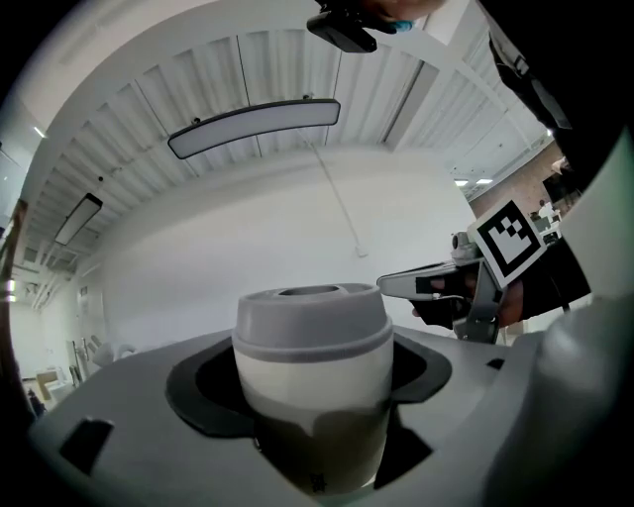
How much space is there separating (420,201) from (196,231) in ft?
7.077

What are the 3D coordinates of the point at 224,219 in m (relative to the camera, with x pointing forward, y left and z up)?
(1.119, 0.756, 0.279)

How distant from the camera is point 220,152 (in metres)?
1.099

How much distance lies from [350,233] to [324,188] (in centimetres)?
46.5

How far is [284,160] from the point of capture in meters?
1.315

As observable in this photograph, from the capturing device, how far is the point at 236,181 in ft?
4.001

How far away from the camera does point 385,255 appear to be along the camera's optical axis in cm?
113.5

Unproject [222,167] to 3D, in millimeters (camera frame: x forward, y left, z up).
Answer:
(1259, 944, 869)

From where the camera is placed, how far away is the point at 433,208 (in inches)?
51.98

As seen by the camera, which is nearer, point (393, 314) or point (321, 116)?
point (321, 116)

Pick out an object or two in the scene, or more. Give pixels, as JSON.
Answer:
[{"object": "hair dryer", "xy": [311, 355]}]

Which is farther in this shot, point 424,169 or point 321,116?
point 424,169

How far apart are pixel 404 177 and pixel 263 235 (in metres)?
1.568

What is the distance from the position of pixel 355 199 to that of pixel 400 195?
514 millimetres

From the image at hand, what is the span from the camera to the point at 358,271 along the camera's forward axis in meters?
1.086

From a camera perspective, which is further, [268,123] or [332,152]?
[332,152]

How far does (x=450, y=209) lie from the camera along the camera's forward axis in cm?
135.2

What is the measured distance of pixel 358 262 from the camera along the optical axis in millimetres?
1104
